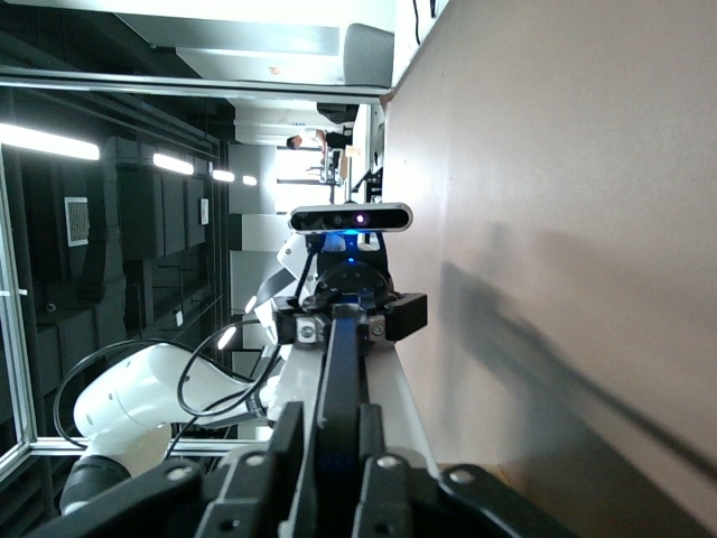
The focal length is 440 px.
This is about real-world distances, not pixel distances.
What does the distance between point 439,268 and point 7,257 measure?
1.361m

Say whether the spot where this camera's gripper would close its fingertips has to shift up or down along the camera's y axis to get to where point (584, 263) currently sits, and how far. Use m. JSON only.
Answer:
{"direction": "up", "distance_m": 0.064}

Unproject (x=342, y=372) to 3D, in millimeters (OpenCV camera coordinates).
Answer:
(-8, 41, 176)

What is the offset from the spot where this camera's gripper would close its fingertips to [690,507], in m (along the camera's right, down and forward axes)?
(0.160, 0.047, 0.031)

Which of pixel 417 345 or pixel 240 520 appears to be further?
pixel 417 345

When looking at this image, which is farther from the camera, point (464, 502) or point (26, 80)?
point (26, 80)

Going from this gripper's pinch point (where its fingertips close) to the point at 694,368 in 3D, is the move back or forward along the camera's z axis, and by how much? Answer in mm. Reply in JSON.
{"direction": "forward", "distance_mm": 30}

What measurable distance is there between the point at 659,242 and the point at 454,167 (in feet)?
1.293

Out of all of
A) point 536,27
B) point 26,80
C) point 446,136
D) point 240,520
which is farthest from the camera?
point 26,80

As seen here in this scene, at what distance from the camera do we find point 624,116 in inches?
9.68

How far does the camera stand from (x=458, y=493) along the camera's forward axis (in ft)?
0.342

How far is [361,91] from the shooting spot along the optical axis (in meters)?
1.240

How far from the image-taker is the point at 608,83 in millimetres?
260

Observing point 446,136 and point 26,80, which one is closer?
point 446,136

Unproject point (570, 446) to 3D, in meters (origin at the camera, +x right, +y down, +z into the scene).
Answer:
(0.141, 0.119, 0.291)

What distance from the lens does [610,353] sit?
253mm

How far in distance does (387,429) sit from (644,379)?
142mm

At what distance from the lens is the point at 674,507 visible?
204mm

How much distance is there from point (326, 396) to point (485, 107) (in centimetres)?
41.8

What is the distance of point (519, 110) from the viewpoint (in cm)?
38.9

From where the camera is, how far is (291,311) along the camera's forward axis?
29.8 cm

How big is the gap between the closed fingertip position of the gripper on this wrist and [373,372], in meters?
0.079

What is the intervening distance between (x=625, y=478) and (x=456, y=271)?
13.88 inches

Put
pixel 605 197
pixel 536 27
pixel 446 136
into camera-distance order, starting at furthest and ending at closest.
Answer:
1. pixel 446 136
2. pixel 536 27
3. pixel 605 197

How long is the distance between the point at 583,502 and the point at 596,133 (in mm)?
235

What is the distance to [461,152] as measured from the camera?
1.842 feet

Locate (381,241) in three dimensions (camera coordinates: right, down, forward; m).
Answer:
(0.017, -0.024, 0.360)
